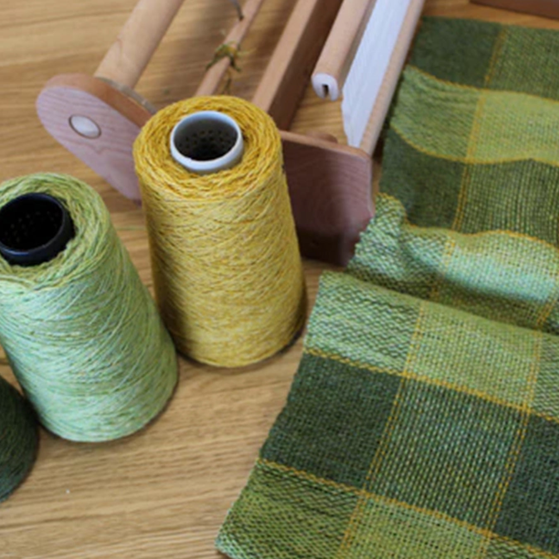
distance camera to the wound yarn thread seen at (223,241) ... 77 cm
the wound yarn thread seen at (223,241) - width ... 9 cm
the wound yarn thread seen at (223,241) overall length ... 17 cm
